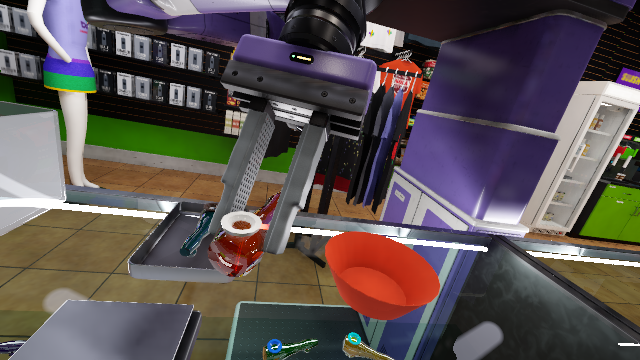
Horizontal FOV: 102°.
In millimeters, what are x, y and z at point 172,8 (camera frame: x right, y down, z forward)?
(-176, -204, 311)

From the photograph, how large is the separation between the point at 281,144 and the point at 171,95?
50.77 inches

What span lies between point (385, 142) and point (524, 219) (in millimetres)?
3275

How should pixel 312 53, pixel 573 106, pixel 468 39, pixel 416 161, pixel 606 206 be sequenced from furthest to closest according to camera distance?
pixel 606 206 > pixel 573 106 > pixel 416 161 > pixel 468 39 > pixel 312 53

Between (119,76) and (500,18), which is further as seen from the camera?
(119,76)

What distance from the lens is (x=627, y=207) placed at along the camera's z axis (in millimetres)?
3526

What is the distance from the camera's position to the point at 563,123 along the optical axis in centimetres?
324.4

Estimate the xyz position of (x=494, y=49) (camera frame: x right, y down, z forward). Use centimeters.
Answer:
(46.6, -34.8, 69.6)

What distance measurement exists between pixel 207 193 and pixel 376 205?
1.907 meters

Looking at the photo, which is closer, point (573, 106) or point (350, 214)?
point (350, 214)

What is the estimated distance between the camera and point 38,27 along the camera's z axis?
4.984ft

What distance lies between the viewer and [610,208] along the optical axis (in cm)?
348.6

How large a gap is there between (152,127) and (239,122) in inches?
40.81

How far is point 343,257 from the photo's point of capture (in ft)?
1.182

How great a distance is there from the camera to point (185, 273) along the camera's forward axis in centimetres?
28.0

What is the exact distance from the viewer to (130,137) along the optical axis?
2.938 meters

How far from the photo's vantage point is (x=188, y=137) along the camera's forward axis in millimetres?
3028

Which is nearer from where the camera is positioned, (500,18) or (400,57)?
(500,18)

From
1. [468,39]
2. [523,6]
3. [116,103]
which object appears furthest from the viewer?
[116,103]

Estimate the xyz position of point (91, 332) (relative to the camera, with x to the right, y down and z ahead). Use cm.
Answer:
(-16.6, 11.1, 18.9)

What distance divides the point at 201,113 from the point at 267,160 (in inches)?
35.68

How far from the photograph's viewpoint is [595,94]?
296.1cm

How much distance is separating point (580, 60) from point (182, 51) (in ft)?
9.377
